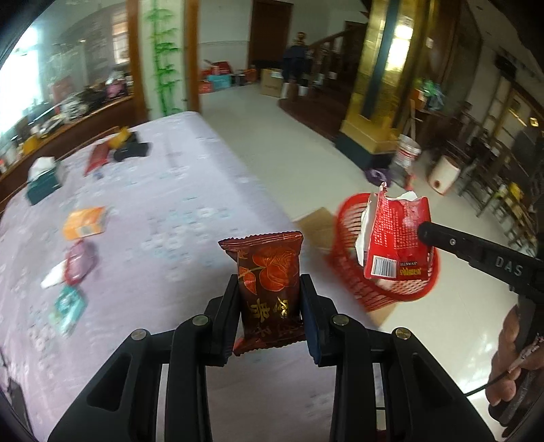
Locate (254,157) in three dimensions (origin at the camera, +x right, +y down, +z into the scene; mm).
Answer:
(-147, -620, 1807)

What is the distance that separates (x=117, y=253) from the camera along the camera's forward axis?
0.267m

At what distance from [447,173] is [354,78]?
6.010 feet

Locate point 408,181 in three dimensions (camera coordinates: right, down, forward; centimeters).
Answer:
(138.6, -45.2, 173.9)

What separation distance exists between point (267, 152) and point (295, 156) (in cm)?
26.0

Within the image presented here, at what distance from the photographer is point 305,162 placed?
182.3 centimetres

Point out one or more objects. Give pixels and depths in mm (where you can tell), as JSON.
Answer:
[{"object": "purple flowered cloth", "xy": [169, 190], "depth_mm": 362}, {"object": "orange box", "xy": [85, 225]}, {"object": "purple pouch", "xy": [80, 263]}, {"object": "red mesh basket", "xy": [349, 224]}, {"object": "dark red snack wrapper", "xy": [266, 272], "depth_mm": 106}, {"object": "teal packet", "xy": [66, 307]}]

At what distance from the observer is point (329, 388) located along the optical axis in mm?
173

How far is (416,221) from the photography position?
15.2 cm

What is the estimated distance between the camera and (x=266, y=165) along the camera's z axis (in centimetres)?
173.8

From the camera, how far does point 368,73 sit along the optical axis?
1302 mm

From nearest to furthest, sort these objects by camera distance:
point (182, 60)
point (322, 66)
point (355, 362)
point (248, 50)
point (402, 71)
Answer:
1. point (355, 362)
2. point (182, 60)
3. point (402, 71)
4. point (322, 66)
5. point (248, 50)

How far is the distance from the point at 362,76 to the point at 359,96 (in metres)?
0.202

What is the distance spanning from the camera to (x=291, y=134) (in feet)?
7.087

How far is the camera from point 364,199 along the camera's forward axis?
1.155 ft

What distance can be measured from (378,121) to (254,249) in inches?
74.43

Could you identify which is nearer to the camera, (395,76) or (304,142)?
(395,76)

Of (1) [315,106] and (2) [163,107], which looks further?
(1) [315,106]
